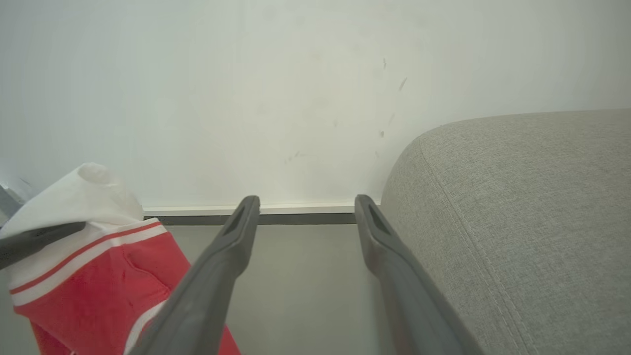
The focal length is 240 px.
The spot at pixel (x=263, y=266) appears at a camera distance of 0.575 m.
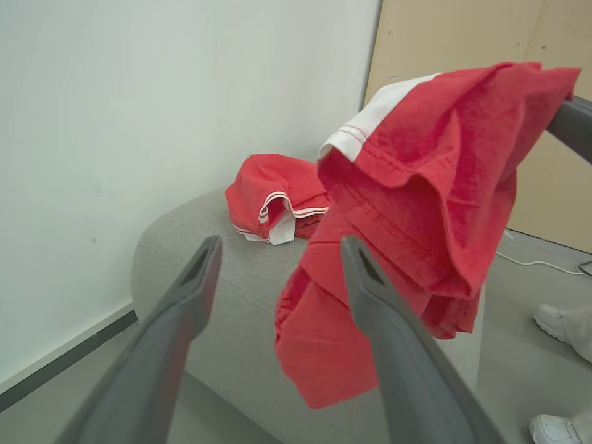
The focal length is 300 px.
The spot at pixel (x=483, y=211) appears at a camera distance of 0.170 m.
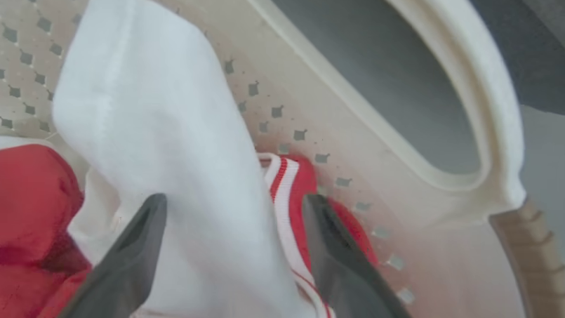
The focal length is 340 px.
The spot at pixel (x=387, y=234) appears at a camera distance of 0.136 m.
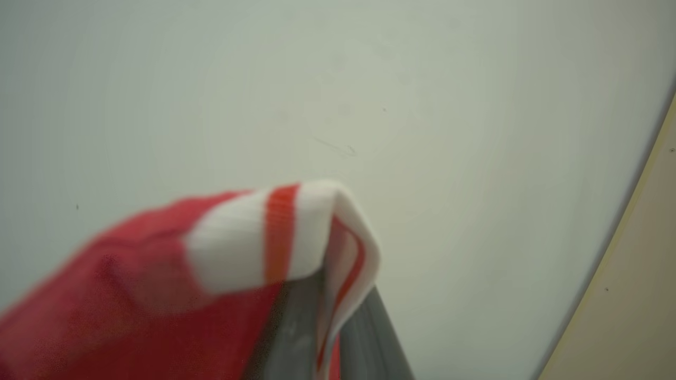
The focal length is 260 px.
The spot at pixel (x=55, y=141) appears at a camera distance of 0.406 m.
